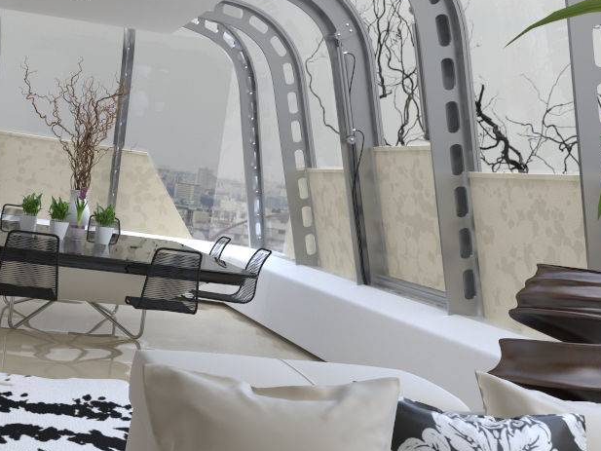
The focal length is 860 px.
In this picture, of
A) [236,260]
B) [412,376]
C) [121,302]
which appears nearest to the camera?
[412,376]

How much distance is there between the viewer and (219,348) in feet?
24.8

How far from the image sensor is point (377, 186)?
749 centimetres

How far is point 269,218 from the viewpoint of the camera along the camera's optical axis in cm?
1062

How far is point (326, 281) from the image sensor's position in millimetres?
7944

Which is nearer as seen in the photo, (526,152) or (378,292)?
(526,152)

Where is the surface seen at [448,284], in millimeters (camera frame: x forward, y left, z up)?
(6129, -1038, -418)

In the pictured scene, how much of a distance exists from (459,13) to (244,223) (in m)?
5.44

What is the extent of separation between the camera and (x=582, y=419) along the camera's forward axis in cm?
220

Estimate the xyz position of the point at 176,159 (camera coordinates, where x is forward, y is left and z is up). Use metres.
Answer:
(10.55, 1.52, 0.81)

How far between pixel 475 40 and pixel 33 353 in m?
3.80

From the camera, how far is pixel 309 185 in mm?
9006

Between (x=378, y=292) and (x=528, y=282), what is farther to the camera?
(x=378, y=292)

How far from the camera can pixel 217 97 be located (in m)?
10.3

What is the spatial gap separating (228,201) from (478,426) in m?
8.85

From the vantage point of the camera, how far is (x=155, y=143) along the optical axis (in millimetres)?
10469

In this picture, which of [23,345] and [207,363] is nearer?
[207,363]

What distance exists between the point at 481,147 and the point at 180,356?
3958 mm

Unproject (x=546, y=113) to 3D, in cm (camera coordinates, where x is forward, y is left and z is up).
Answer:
(528, -148, 67)

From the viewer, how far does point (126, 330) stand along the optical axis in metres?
7.38

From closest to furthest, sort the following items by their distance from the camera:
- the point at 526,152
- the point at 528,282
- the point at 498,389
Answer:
the point at 498,389 → the point at 528,282 → the point at 526,152

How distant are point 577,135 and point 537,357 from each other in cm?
143

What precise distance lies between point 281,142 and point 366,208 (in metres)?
1.74
